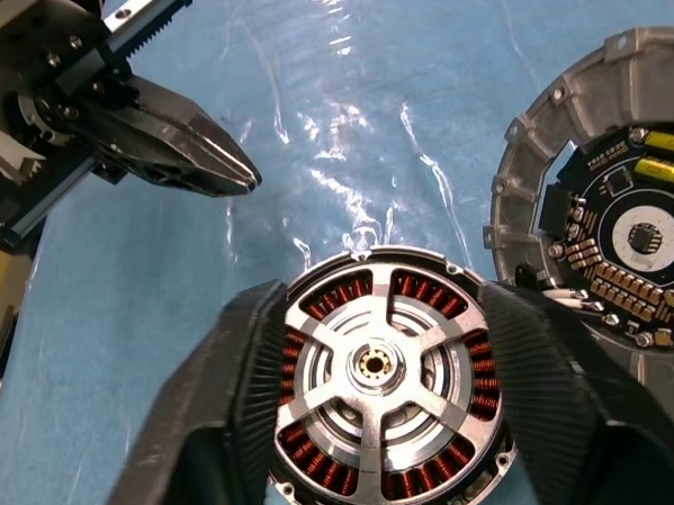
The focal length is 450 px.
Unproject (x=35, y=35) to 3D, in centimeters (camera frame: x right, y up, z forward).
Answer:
(-9.8, 7.1, 14.1)

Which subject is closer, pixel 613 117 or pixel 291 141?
pixel 613 117

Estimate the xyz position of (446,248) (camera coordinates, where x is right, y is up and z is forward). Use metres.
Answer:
(0.049, 0.002, 0.201)

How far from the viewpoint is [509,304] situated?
0.310 ft

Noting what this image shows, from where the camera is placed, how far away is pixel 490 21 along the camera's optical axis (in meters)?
0.28

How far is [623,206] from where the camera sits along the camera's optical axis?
111 millimetres

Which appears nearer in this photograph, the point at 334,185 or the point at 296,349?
the point at 296,349

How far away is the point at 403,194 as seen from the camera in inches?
8.73

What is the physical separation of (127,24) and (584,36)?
240 millimetres

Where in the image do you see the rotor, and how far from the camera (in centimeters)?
(375, 369), 14.5 centimeters

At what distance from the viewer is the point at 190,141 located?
5.56 inches

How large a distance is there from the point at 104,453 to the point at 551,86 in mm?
216

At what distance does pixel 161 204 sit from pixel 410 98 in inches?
6.19

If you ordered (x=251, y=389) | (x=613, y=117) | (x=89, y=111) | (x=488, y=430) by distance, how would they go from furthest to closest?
1. (x=89, y=111)
2. (x=488, y=430)
3. (x=613, y=117)
4. (x=251, y=389)

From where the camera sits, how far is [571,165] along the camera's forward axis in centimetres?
12.0

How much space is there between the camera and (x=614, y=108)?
0.11m

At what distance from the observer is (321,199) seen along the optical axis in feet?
0.76

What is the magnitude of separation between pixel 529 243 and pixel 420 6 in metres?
0.24
